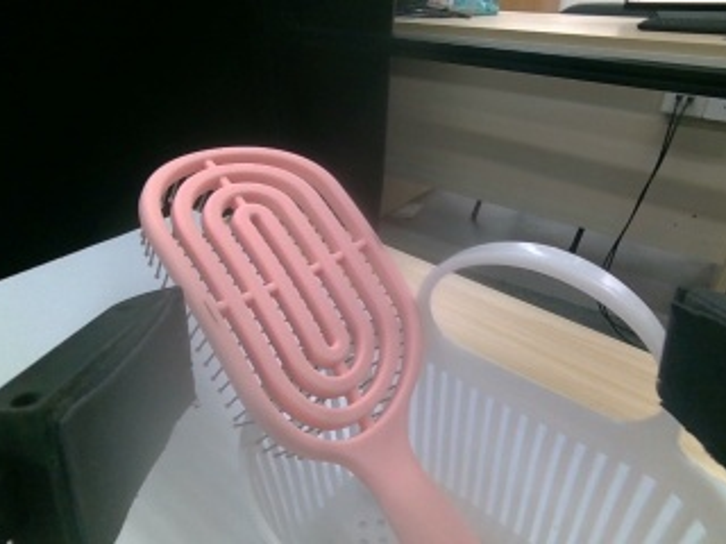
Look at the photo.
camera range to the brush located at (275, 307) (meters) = 0.154
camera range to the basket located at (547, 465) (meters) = 0.168
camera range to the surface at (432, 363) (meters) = 0.188
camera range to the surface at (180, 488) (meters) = 0.239
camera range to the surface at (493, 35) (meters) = 1.168
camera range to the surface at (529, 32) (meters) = 1.176
